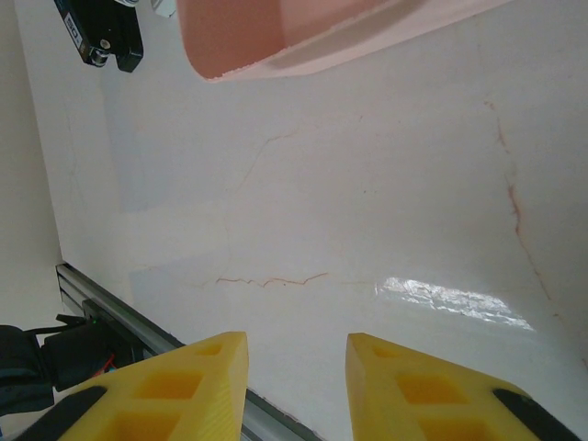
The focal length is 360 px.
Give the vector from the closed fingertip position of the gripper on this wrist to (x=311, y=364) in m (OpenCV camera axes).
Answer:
(0.008, 0.035, 0.078)

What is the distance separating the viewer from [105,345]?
1.337 ft

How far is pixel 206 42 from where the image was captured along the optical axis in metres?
0.12

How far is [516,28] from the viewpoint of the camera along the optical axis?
90 mm

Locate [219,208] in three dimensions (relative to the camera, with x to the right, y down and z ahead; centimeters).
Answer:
(-4.2, -0.7, 20.8)

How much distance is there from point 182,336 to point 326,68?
0.761ft

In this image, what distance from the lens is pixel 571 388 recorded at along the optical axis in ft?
0.31

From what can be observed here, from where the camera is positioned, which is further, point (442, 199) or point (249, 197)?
point (249, 197)

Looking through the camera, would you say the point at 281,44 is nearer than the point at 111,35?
Yes

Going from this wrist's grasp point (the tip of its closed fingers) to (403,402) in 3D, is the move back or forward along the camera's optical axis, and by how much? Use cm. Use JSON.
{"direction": "back", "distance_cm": 3.4}

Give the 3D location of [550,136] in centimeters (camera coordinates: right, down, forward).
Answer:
(6.4, -2.1, 8.8)

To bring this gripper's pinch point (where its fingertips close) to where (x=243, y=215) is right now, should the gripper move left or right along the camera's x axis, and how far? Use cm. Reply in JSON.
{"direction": "left", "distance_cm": 2.7}

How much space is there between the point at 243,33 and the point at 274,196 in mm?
69

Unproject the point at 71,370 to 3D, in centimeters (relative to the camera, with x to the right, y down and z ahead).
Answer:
(-23.6, 16.0, 38.1)

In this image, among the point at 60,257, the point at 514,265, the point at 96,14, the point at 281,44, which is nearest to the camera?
the point at 514,265

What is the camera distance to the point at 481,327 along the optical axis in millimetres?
109

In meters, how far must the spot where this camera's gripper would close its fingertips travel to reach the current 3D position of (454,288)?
0.06

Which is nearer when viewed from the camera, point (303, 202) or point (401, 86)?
point (401, 86)

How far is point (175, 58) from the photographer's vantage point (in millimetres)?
215

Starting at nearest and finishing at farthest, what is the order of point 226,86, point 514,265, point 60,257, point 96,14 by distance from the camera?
point 514,265, point 226,86, point 96,14, point 60,257

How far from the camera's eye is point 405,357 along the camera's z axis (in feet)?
0.25

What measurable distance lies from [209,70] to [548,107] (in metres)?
0.10

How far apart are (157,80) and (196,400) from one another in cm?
22.9

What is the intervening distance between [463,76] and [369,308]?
0.09 m

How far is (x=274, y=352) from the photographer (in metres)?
0.19

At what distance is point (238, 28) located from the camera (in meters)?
0.13

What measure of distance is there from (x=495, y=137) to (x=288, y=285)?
0.11m
